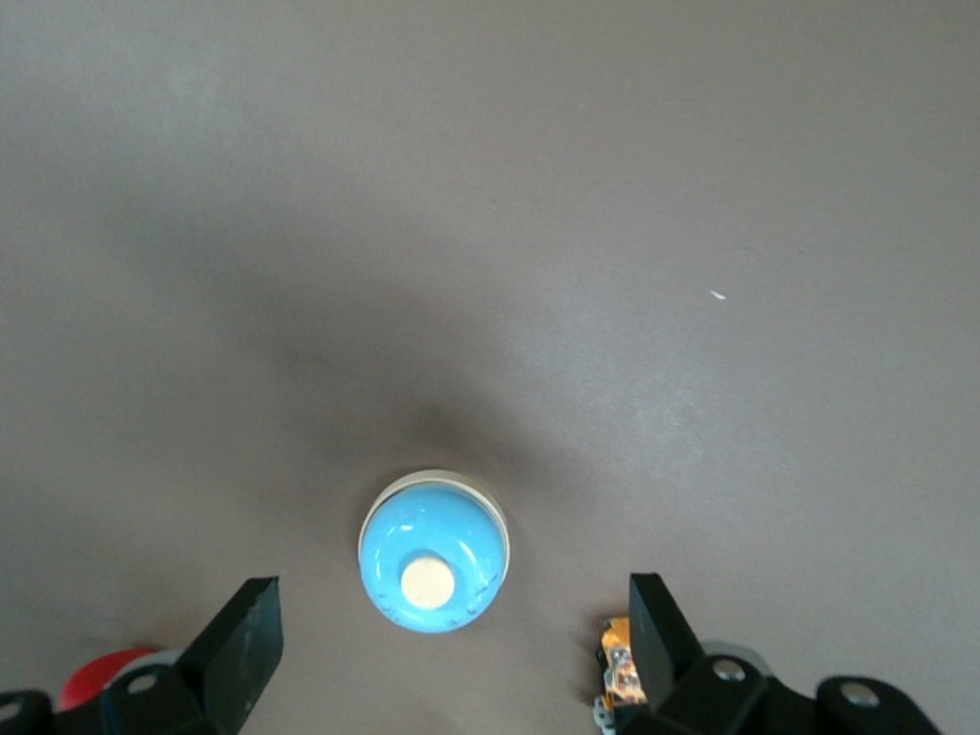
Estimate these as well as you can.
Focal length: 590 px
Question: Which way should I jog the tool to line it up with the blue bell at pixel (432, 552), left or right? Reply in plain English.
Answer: Horizontally, the blue bell at pixel (432, 552) is offset from the gripper to the left.

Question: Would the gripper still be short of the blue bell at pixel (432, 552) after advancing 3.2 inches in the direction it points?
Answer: no

